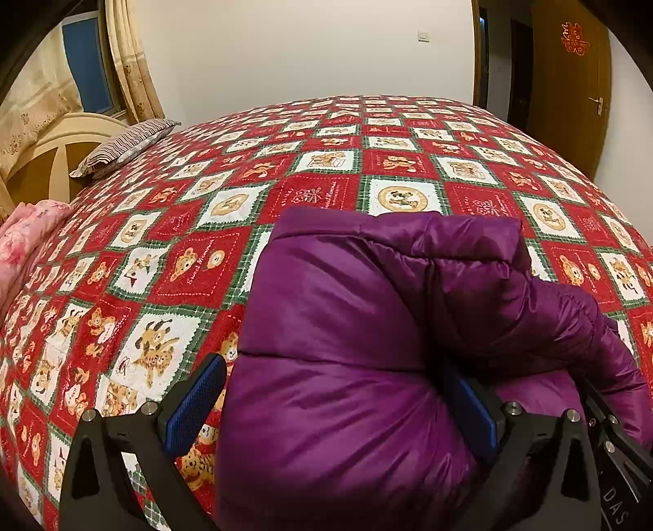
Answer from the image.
From this vantage point, how far off is the surface at (196,302)?
A. 125 mm B. 182 mm C. 86 mm
Answer: B
Please report the distance between the lens and the surface at (407,155).
A. 318 mm B. 150 mm C. 70 mm
Answer: A
Going by depth from the camera, is the surface at (263,87) the nearer one relative to the surface at (385,159)?
A. No B. Yes
Answer: A
What's the range from the camera to the surface at (291,86)?
A. 1452 mm B. 3148 mm C. 6824 mm
Answer: A
